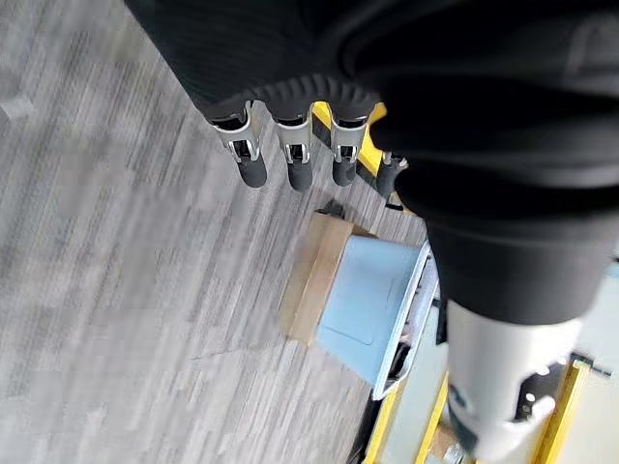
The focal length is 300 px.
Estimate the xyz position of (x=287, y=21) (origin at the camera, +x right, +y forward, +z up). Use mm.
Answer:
(-6, 63, 47)

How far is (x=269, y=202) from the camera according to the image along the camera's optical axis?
2.541ft

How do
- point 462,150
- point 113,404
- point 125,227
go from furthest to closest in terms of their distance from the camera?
1. point 113,404
2. point 125,227
3. point 462,150

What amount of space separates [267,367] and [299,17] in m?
1.04

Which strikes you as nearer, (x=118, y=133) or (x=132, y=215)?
(x=118, y=133)

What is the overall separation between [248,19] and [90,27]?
1.735ft

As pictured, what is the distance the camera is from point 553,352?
0.202ft

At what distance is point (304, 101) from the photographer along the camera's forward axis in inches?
3.91

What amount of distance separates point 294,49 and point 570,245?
0.07 meters

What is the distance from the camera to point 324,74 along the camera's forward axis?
74 millimetres

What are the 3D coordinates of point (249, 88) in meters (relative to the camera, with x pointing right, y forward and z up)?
(-0.019, 0.085, 0.045)

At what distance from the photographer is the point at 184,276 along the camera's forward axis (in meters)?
0.65

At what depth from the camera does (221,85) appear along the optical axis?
85 mm

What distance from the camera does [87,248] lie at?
503mm

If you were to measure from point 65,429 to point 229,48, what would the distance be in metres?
0.76

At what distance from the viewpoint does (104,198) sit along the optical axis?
498 millimetres

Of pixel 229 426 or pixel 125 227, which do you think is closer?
pixel 125 227

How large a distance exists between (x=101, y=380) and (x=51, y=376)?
0.280 feet

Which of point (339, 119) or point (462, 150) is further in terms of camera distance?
point (339, 119)

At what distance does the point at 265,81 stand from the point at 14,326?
0.61m

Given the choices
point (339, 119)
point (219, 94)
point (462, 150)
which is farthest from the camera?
point (339, 119)

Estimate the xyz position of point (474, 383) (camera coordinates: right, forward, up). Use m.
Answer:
(0.037, 0.071, -0.031)

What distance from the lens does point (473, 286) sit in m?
0.06
